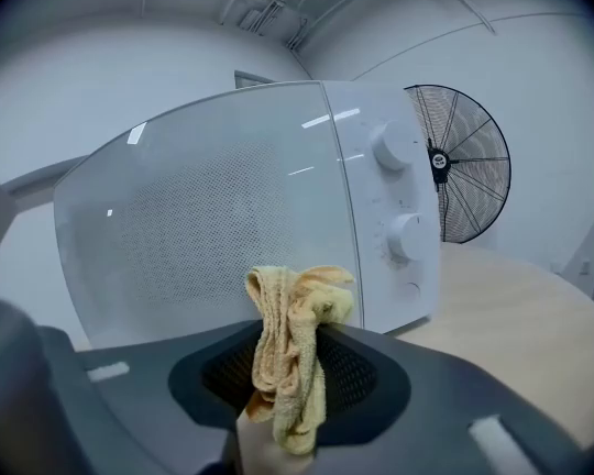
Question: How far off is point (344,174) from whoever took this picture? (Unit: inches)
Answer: 4.7

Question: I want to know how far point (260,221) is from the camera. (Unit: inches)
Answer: 4.7

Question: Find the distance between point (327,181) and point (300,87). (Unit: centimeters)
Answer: 8.5

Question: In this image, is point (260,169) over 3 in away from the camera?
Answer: Yes

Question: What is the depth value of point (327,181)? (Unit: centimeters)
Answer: 11.8

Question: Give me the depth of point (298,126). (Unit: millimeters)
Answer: 112

